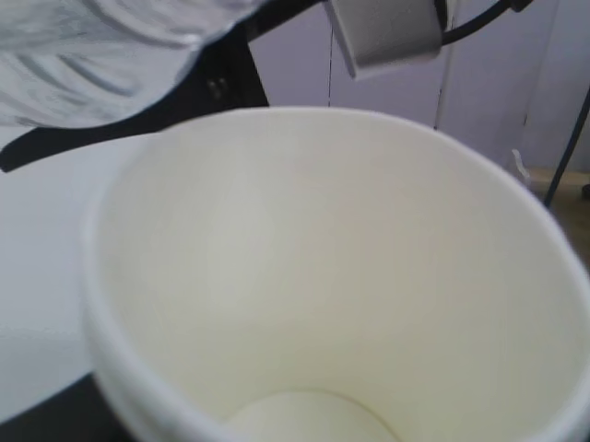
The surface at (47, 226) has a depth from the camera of 398mm.
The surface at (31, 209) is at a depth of 421mm.
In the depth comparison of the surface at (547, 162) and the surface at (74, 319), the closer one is the surface at (74, 319).
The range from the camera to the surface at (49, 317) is 306mm.
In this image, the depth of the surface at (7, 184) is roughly 463mm.
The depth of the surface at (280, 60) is 1653mm.
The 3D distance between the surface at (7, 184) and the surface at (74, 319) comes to 235mm.
